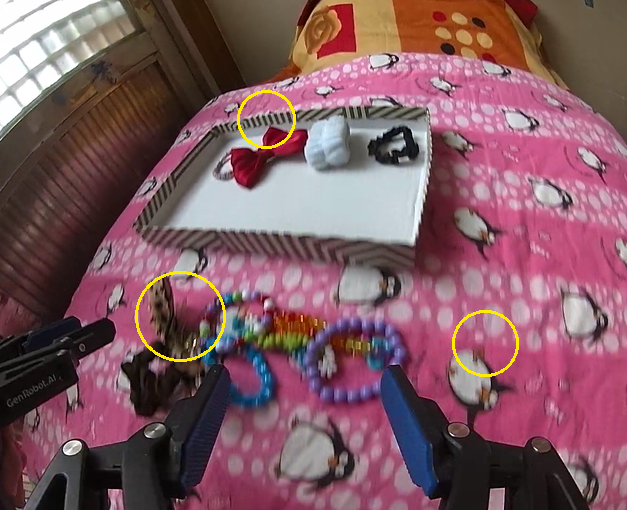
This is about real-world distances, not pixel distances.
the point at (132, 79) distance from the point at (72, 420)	690 millimetres
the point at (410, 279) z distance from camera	229 millimetres
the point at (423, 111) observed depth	324 millimetres
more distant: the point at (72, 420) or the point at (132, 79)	the point at (132, 79)
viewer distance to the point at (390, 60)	422 millimetres
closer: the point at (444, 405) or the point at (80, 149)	the point at (444, 405)
